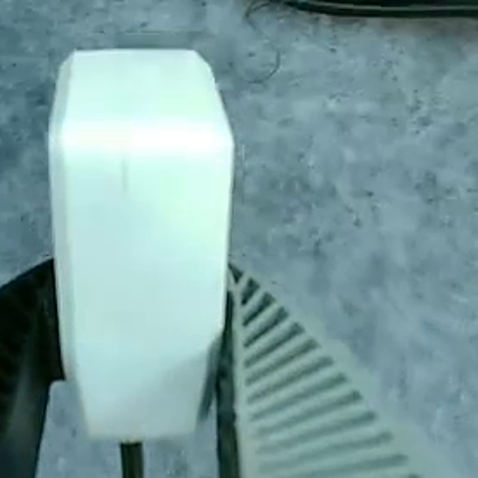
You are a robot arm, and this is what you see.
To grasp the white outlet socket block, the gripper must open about 0.023 m.
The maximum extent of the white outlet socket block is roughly 0.059 m.
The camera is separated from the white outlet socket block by 0.101 m.
